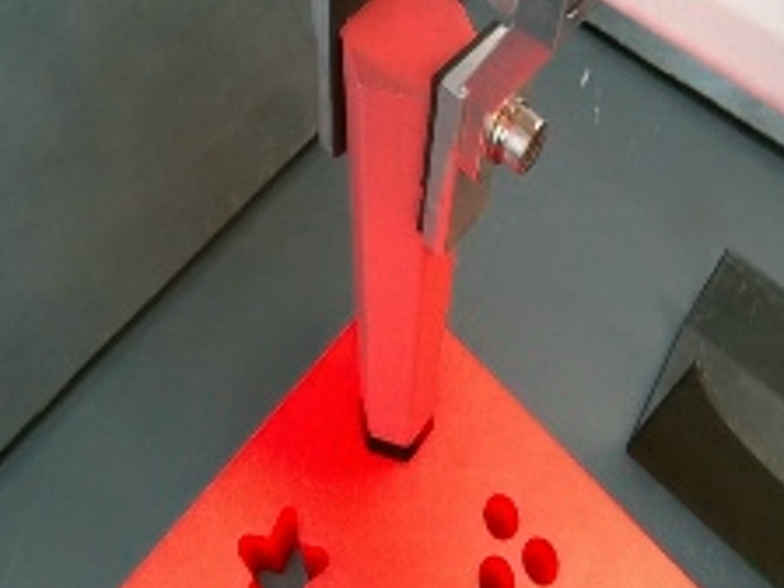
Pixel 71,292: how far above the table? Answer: 0.030 m
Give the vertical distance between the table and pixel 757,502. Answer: 0.038 m
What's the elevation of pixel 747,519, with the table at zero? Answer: 0.025 m
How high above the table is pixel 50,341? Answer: 0.023 m
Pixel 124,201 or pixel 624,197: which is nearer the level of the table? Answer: pixel 624,197
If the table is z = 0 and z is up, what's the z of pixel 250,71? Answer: 0.045 m
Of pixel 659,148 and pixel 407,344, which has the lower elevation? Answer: pixel 659,148
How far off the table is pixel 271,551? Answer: 0.038 m
